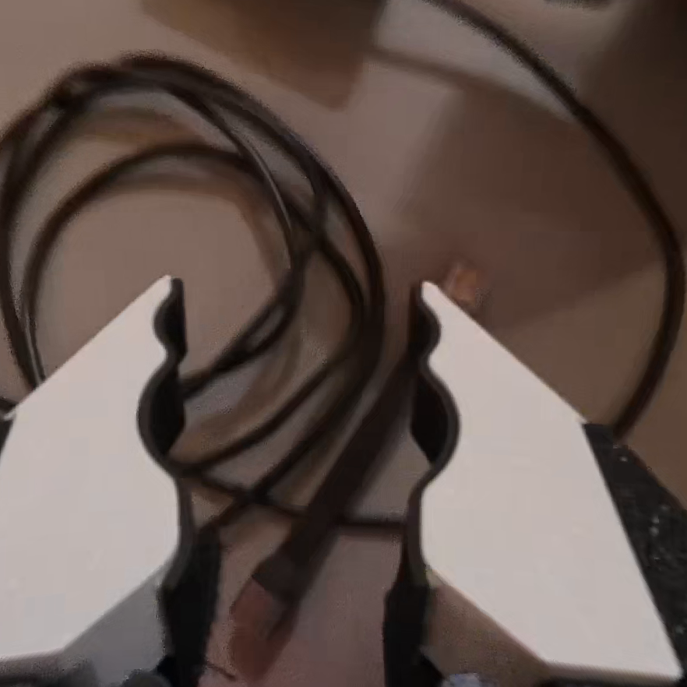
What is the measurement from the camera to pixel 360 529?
21.2 cm

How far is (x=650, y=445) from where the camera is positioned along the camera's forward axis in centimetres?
20.3

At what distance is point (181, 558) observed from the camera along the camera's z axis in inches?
2.78

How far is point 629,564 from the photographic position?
0.244 feet

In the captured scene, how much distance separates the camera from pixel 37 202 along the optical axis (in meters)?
0.258

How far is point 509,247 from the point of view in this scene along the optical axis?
0.222 metres

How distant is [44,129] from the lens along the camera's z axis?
0.260 meters
